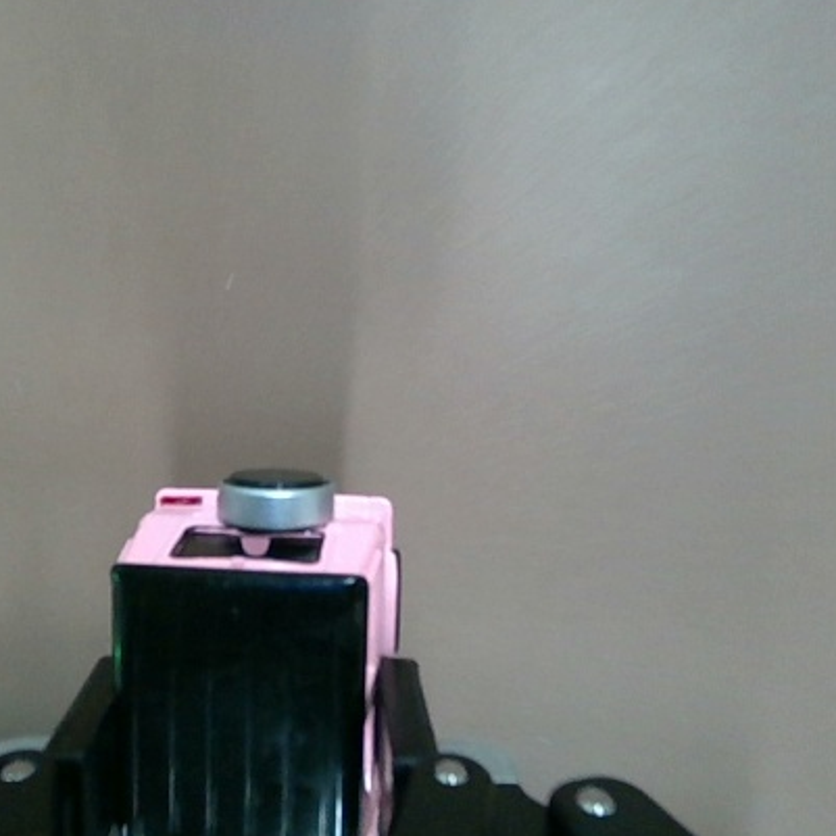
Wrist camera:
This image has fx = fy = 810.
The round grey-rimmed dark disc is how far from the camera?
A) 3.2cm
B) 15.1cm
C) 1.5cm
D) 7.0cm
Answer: B)
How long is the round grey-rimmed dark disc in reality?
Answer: 2.2cm.
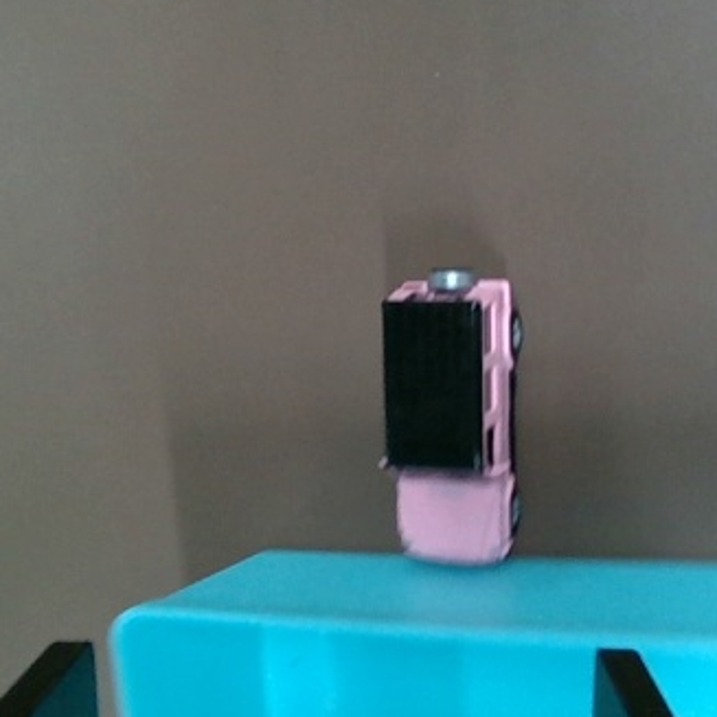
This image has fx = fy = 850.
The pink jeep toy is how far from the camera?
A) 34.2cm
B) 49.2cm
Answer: A)
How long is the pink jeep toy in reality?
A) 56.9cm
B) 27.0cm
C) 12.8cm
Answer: C)
